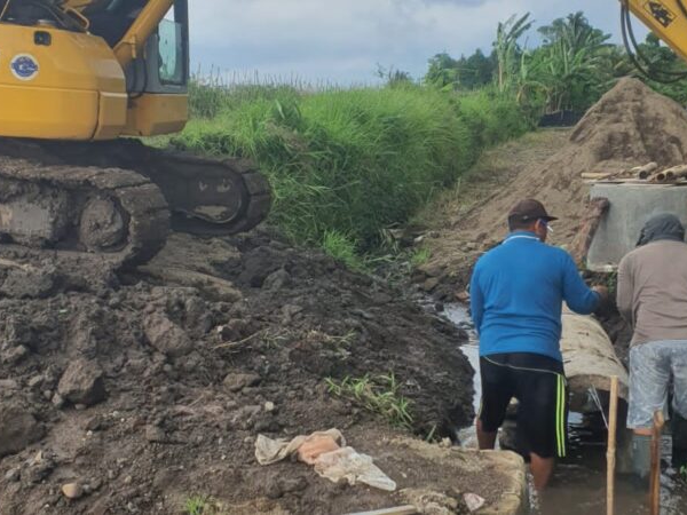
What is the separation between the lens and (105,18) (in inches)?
359

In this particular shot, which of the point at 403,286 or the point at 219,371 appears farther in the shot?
the point at 403,286

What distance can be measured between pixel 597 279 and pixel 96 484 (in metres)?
6.16

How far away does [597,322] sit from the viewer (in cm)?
794

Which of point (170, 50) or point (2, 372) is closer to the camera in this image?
point (2, 372)

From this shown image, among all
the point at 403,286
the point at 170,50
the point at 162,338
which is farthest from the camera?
the point at 403,286

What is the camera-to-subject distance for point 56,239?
26.8 ft

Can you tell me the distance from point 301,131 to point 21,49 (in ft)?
17.2

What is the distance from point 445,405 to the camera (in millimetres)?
6819

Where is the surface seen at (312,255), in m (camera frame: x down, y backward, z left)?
(-0.02, -10.23, 0.33)

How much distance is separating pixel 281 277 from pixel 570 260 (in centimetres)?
362

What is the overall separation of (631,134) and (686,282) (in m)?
11.1

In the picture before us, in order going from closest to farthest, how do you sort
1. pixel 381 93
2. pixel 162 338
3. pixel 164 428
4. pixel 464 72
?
pixel 164 428 → pixel 162 338 → pixel 381 93 → pixel 464 72

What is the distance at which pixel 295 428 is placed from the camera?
17.3ft

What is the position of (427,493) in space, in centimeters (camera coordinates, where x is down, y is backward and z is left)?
(106, -442, -38)

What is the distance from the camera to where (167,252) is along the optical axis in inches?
366

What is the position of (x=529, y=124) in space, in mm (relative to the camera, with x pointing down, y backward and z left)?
(-3877, -28519, -5408)

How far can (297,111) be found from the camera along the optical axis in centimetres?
1308

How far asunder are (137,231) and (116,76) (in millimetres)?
1494

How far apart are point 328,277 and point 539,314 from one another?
447cm

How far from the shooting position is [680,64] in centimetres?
2714

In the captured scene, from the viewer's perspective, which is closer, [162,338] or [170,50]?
[162,338]

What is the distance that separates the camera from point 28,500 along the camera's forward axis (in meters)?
4.55
